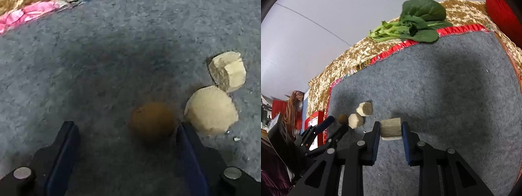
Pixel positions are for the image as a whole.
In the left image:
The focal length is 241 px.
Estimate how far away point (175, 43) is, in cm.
15.4
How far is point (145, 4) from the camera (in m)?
0.168
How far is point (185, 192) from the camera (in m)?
0.111
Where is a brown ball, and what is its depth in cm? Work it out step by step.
Position in the image: (153, 121)
Opposite edges: (131, 130), (174, 113)
Size in the image = √((174 - 131)² + (130 - 113)²) = 46 px
Real size ≈ 2.3 cm
Depth = focal length × real size / size in the image = 241 × 2.3 / 46 = 12.0 cm
